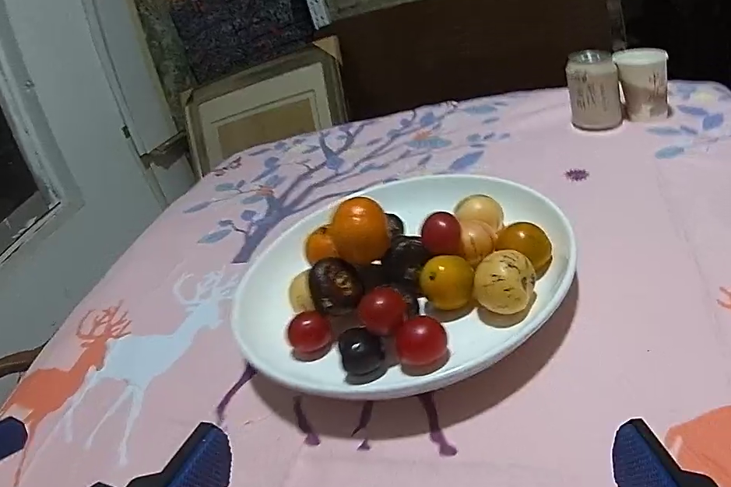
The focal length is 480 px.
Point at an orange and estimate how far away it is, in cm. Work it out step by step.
Position in the image: (357, 226)
Endpoints: (349, 199), (369, 261)
Apparent span = sqrt((369 - 349)^2 + (261 - 199)^2) = 65 px
Actual span: about 4.5 cm
Distance from the camera = focal length * actual span / apparent span = 480 * 4.5 / 65 = 33.2 cm
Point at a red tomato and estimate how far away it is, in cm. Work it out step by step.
Position in the image: (418, 338)
Endpoints: (395, 347), (446, 334)
Apparent span = sqrt((446 - 395)^2 + (347 - 334)^2) = 53 px
Actual span: about 3.1 cm
Distance from the camera = focal length * actual span / apparent span = 480 * 3.1 / 53 = 28.1 cm
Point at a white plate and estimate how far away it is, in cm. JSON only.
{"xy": [262, 313], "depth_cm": 35.8}
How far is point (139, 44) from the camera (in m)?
1.351
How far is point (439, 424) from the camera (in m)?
0.269
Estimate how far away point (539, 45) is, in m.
1.232
